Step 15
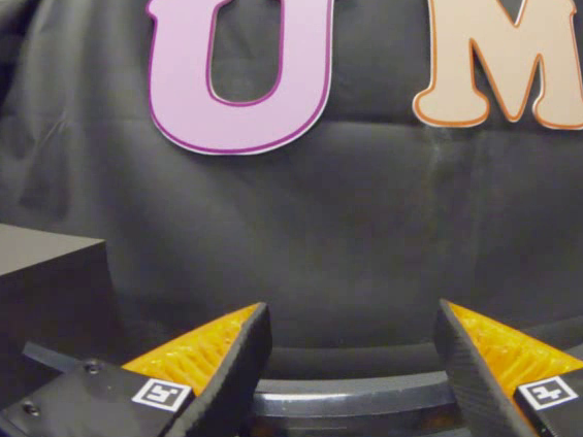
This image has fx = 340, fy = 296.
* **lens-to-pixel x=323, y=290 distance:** 43cm.
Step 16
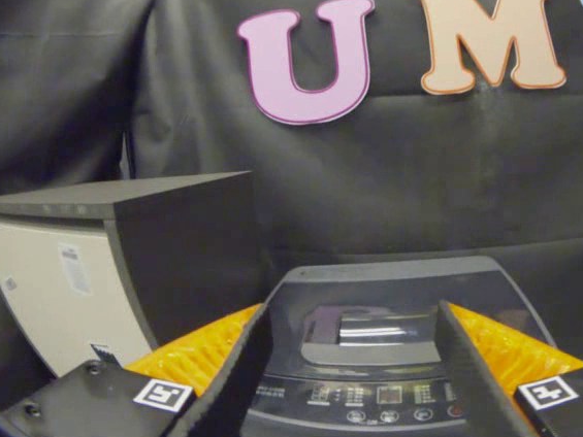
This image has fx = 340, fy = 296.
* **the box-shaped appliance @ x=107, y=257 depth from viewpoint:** 25cm.
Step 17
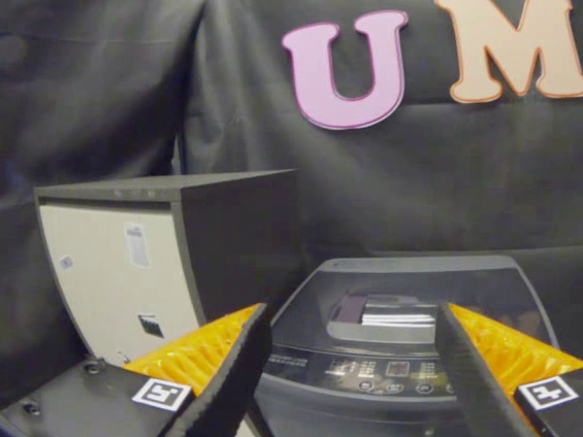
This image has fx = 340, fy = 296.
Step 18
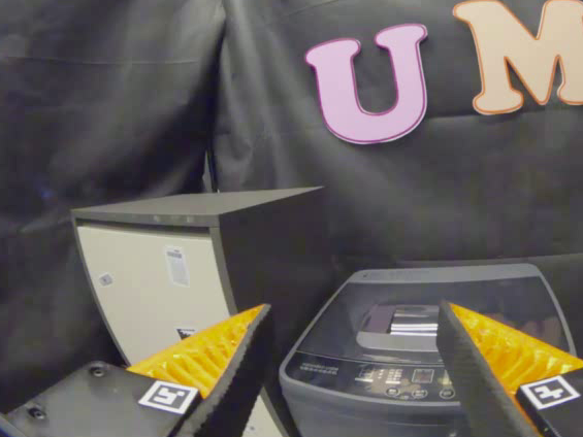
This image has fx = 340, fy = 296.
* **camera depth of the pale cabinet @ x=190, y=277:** 37cm.
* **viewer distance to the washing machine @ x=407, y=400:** 28cm.
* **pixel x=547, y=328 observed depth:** 31cm.
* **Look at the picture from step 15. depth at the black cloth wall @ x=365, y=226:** 41cm.
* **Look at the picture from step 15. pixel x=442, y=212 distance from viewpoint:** 40cm.
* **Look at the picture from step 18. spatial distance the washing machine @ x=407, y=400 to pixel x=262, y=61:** 86cm.
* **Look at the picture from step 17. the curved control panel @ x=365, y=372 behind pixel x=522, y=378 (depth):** 23cm.
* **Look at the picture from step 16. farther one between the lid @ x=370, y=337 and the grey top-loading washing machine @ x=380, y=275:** The grey top-loading washing machine.
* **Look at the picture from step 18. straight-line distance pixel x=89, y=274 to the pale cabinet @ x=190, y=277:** 28cm.
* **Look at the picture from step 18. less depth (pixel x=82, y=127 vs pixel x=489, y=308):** Pixel x=489, y=308.
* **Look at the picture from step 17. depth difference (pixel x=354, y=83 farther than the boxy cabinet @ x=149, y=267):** 32cm.
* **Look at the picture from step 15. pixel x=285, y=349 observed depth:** 45cm.
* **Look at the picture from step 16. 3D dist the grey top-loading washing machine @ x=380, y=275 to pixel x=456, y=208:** 25cm.
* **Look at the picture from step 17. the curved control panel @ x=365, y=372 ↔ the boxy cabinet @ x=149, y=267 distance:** 26cm.
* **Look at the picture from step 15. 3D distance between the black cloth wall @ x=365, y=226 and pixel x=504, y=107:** 26cm.
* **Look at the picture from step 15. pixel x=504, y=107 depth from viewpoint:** 36cm.
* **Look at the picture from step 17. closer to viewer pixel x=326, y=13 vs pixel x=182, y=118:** Pixel x=326, y=13.
